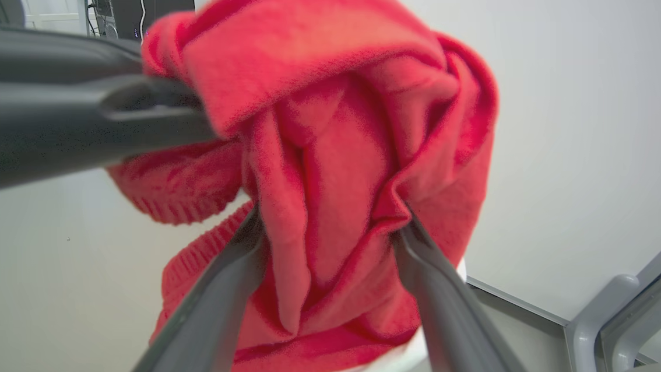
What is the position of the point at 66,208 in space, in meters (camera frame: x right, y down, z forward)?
(-0.757, 0.064, 0.794)

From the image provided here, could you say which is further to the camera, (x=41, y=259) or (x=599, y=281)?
(x=41, y=259)

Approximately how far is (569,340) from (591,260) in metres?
0.191

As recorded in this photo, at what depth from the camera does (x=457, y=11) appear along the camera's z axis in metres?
0.457

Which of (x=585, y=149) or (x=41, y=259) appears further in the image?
(x=41, y=259)

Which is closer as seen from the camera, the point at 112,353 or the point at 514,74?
the point at 514,74

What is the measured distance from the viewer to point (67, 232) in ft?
2.366

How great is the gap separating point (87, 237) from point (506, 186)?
0.989 m

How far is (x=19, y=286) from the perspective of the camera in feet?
1.907

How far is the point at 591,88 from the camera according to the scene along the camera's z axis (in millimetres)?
410

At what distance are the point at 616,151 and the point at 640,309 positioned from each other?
333mm

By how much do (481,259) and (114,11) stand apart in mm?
1790

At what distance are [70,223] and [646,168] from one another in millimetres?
1248

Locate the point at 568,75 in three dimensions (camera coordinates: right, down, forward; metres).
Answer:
(0.362, -0.169, 0.418)

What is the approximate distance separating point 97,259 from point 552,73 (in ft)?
3.277

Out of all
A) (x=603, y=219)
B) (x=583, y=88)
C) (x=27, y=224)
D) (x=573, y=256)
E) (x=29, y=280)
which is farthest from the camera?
(x=27, y=224)

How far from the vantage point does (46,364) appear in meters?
0.468

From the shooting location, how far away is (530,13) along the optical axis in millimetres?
411

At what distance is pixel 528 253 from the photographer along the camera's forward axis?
56.4 centimetres

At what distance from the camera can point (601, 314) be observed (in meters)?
0.535

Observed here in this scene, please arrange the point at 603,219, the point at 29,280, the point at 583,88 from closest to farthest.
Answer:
the point at 583,88 < the point at 603,219 < the point at 29,280

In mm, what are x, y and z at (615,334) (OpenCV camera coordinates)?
(583, 304, 532)

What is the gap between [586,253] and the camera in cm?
50.8
